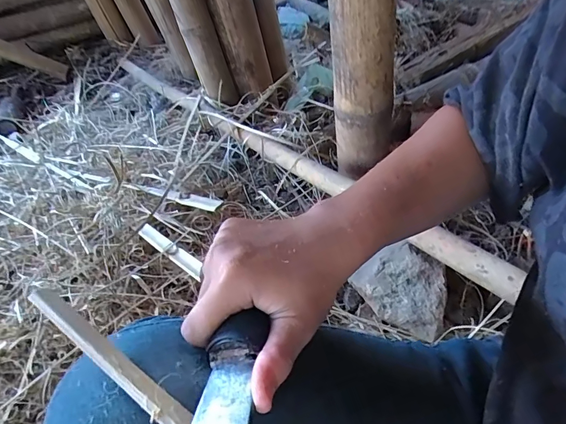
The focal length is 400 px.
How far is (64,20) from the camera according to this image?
162.5cm

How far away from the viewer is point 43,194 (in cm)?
76.9

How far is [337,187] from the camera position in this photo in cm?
66.5

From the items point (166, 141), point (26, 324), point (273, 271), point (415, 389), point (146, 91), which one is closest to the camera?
point (273, 271)

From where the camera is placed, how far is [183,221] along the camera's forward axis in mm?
710

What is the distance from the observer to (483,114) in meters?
0.30

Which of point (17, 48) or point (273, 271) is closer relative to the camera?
point (273, 271)

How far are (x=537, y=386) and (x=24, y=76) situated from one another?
1870 millimetres

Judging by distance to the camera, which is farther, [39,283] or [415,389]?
[39,283]

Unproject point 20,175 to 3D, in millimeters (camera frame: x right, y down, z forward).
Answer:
(-629, -88, 947)

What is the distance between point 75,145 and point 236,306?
0.96 metres

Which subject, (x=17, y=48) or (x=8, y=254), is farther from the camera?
(x=17, y=48)

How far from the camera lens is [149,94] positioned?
4.518 feet

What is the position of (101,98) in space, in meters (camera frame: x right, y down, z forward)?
(-0.673, -0.420, 1.469)

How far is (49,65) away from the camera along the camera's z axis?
1.57m

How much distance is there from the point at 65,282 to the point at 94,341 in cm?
45.9

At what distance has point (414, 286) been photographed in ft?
2.04

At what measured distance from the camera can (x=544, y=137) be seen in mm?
245

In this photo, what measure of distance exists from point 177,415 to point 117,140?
94.7 cm

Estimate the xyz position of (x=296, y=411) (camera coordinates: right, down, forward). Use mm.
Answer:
(8, 118, 233)

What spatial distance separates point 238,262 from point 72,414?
113 mm

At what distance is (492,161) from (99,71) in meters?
1.67

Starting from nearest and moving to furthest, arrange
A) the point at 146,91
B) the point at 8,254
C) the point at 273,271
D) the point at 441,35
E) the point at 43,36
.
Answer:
the point at 273,271, the point at 8,254, the point at 441,35, the point at 146,91, the point at 43,36
